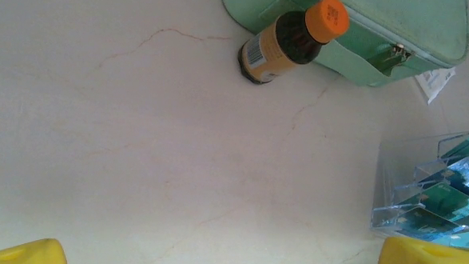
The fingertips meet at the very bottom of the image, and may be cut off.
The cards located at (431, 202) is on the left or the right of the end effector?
right
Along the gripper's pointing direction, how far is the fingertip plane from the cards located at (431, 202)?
19.2 cm
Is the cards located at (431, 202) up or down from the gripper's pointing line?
down
